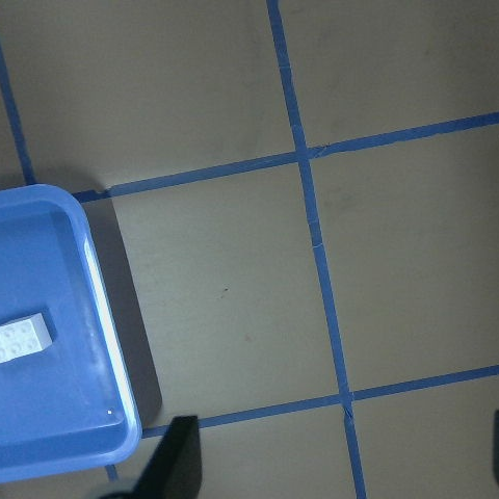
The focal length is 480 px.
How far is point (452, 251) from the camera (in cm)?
45.4
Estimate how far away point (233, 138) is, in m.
0.43
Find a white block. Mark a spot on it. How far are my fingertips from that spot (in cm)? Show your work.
Where the fingertips would meet: pixel (343, 423), depth ≈ 16.0 cm
White block: pixel (22, 337), depth ≈ 43.8 cm
Forward = object depth − fingertip depth = 43.8 − 16.0 = 27.8 cm
Right of the fingertips ≈ -27.1 cm
Down from the fingertips ≈ 2.2 cm
Straight-line distance = √(forward² + right² + down²) = √(27.8² + (-27.1)² + 2.2²) = 38.9 cm
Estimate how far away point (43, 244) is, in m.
0.44
